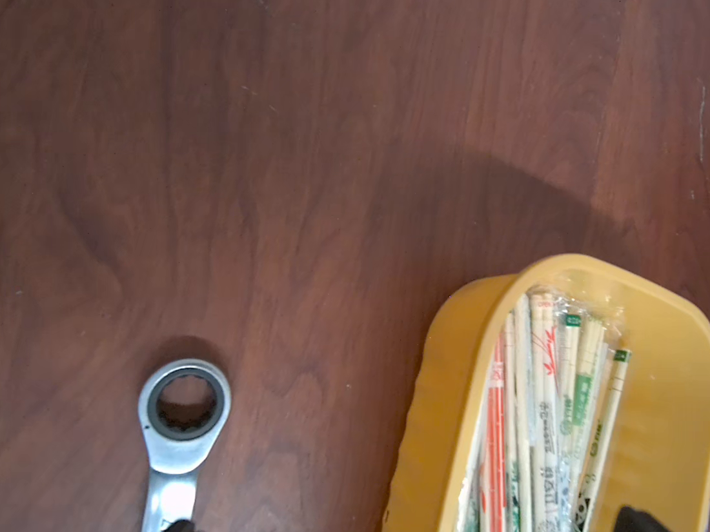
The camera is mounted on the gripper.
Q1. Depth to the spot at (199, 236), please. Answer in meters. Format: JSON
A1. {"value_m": 0.184}

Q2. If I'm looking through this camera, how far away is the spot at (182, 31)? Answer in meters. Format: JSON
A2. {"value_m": 0.182}

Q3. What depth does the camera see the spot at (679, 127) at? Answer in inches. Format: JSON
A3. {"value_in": 11.1}

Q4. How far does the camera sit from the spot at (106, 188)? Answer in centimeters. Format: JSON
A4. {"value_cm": 17.4}

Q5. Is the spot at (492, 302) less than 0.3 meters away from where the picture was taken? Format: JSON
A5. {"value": true}

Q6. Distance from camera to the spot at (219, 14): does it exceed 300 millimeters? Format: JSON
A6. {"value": false}

